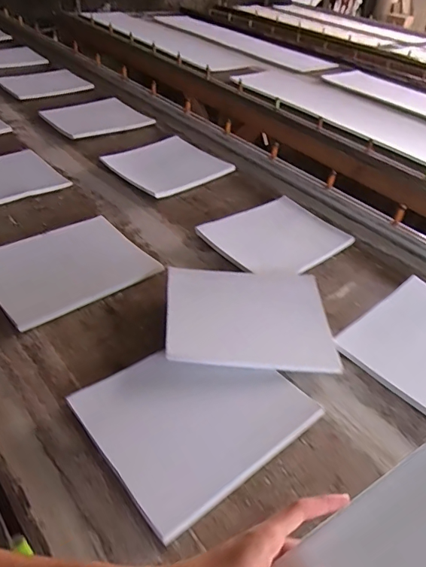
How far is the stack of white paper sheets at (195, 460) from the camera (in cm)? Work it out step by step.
Edges: (141, 514), (312, 398)
Actual span ≈ 28.0 cm
Span in pixels = √((312 − 141)² + (514 − 398)²) = 207 px
Focal length ≈ 440 px
Distance = focal length × actual span / span in pixels = 440 × 28.0 / 207 = 59.5 cm
